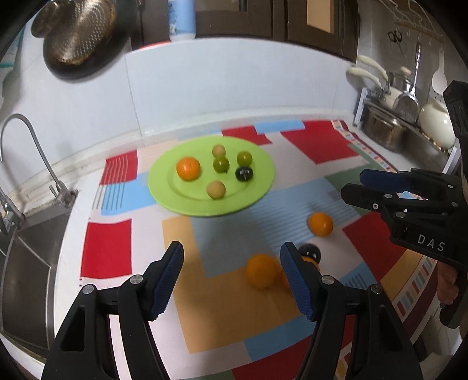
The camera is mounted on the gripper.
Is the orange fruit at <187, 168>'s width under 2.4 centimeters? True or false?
False

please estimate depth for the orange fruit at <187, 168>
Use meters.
0.276 meters

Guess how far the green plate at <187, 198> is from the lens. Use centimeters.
26.1 centimeters

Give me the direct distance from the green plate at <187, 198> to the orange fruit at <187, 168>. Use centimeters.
5.1 centimeters

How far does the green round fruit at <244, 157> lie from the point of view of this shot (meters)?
0.309 meters

